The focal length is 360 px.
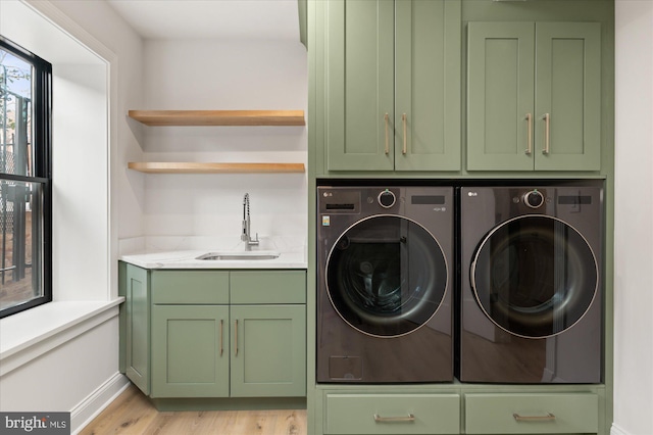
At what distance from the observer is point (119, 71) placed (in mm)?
2279

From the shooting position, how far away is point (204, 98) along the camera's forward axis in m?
2.62

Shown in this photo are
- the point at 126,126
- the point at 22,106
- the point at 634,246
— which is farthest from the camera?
the point at 126,126

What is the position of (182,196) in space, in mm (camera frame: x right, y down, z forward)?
(-1059, -153, 2635)

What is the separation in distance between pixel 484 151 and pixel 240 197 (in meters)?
1.67

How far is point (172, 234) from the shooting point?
104 inches

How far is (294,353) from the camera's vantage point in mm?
1980

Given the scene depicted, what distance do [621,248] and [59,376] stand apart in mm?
2710

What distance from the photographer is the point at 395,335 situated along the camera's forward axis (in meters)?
1.68

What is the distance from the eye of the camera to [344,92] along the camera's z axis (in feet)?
5.52

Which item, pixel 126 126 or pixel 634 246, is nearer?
pixel 634 246

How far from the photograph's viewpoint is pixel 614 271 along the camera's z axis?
1.68 metres

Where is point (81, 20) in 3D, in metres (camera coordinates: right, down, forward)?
(-1.31, -1.05, 1.91)

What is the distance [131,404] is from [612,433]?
8.30ft

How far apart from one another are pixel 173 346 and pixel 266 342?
1.69ft

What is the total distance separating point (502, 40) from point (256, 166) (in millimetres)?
1539

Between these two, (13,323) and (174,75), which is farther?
(174,75)

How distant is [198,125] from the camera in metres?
2.56

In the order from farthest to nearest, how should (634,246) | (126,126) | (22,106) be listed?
(126,126)
(22,106)
(634,246)

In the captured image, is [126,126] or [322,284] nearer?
[322,284]

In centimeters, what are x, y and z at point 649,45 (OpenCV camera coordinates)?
(136, -72, 151)

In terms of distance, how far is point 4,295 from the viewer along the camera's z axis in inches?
73.3

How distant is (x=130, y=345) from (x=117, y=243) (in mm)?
620
